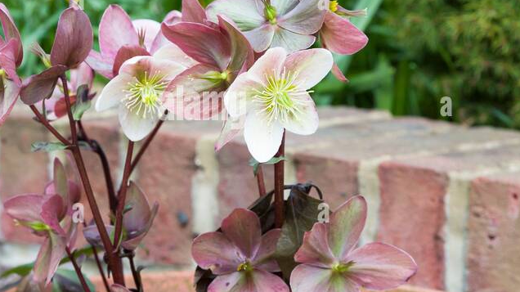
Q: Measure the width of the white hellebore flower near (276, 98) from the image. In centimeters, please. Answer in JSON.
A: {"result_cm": 7.0}
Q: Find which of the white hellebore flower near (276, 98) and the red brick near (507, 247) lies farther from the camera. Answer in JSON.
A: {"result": "red brick"}
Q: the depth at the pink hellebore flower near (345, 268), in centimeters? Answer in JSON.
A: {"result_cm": 120.8}
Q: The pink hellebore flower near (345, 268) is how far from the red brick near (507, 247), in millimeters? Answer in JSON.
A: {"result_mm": 318}
